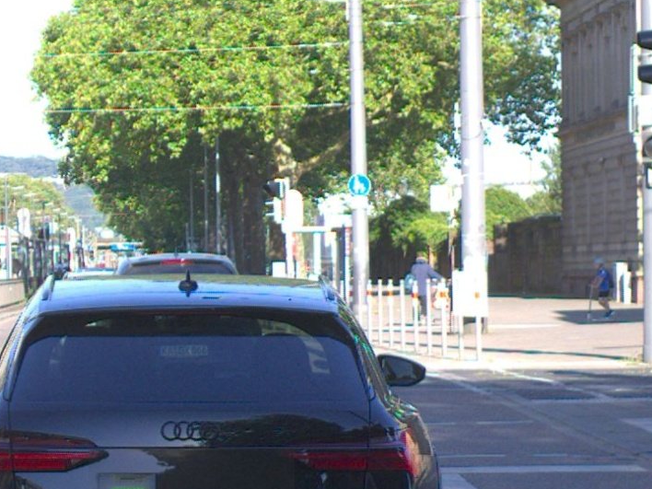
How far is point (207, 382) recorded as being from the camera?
421 inches

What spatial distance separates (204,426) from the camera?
10.5 metres

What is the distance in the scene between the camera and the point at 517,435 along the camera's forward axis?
25.5 metres

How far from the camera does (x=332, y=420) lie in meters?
10.6

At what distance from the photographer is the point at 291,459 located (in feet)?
34.6

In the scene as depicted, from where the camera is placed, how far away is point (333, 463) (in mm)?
10481

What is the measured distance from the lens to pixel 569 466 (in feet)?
72.3

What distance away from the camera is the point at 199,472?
10.5m
